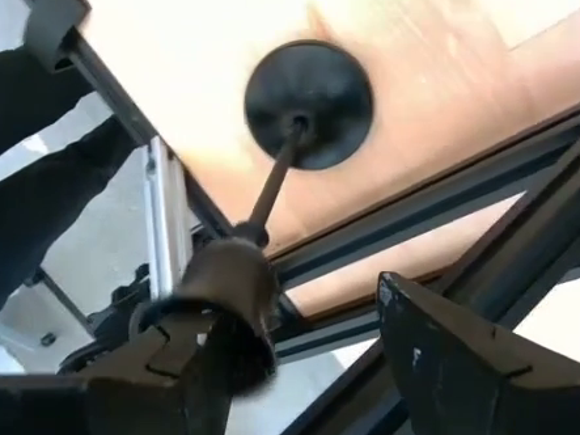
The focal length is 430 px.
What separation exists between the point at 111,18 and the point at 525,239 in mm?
250

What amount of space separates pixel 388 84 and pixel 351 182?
0.061m

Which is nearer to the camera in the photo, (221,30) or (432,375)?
(432,375)

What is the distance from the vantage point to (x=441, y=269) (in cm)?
26.4

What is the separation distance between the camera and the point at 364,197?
0.849 feet

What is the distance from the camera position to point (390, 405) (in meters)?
0.136

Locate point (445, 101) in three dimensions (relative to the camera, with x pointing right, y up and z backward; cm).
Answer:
(7.8, 5.8, -21.5)

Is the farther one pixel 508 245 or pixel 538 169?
pixel 538 169

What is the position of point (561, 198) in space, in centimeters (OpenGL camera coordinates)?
(9.4, 0.7, -15.1)

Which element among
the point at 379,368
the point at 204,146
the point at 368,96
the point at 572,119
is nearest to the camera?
the point at 379,368

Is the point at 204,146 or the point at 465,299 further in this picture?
the point at 204,146

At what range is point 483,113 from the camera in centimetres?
21.3

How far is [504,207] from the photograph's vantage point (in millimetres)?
233

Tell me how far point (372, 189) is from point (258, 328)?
0.573 feet

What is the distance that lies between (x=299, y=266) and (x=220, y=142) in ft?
0.317

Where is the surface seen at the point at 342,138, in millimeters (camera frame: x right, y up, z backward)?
(28, 44, -235)

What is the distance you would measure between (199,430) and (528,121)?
207mm

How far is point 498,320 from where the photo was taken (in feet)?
0.473

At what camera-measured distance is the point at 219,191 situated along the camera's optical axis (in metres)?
0.293

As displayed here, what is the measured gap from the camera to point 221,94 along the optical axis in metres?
0.253

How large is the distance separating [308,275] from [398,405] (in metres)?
0.149

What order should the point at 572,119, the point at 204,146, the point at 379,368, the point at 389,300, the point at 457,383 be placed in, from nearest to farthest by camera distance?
the point at 457,383 → the point at 389,300 → the point at 379,368 → the point at 572,119 → the point at 204,146

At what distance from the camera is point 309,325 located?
0.312 m
